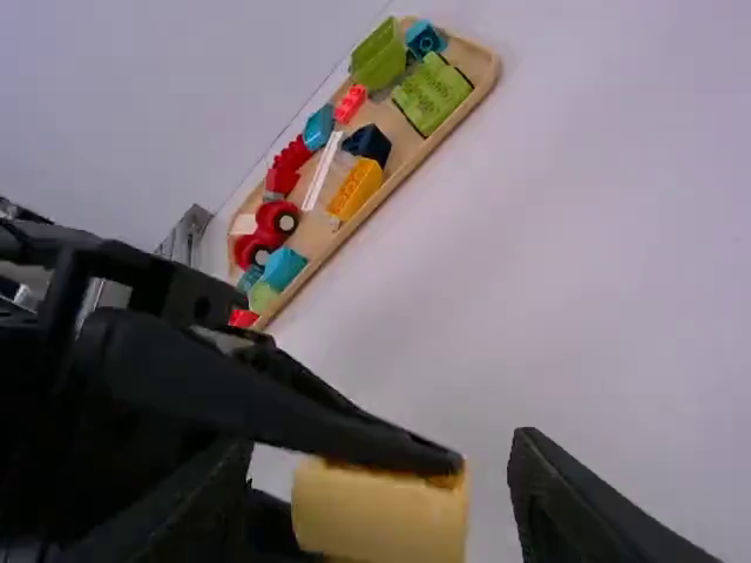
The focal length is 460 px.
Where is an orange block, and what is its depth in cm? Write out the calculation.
Location: (354, 188)
Opposite edges: (336, 218), (376, 163)
Apparent size = √((376 − 336)² + (218 − 163)²) = 68 px
Physical size ≈ 6.2 cm
Distance = focal length × physical size ÷ apparent size = 460 × 6.2 ÷ 68 = 41.9 cm
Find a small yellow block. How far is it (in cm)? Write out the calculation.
Location: (381, 516)
Opposite edges: (292, 509), (466, 514)
Apparent size = √((466 − 292)² + (514 − 509)²) = 174 px
Physical size ≈ 3.2 cm
Distance = focal length × physical size ÷ apparent size = 460 × 3.2 ÷ 174 = 8.5 cm
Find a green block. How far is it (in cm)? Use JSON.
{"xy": [431, 94], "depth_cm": 41.6}
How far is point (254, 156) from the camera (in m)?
0.75
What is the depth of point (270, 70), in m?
0.68
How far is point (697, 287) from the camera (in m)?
0.21
